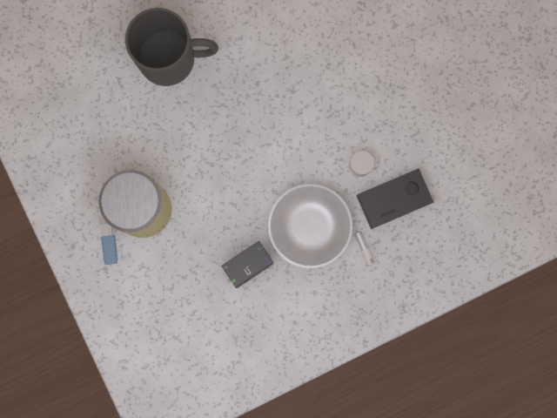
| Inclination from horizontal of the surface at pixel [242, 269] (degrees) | 0 |
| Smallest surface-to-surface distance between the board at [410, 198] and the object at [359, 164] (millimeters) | 19 |
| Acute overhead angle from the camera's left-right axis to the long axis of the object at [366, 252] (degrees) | 67 |
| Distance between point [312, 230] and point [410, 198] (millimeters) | 132 |
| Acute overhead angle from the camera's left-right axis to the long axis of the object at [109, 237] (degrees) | 82 |
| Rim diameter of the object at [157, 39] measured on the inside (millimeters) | 73 |
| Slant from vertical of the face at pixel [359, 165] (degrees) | 90 |
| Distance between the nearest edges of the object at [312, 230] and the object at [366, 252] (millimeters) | 13 |
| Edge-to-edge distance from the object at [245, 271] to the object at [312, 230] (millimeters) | 12 |
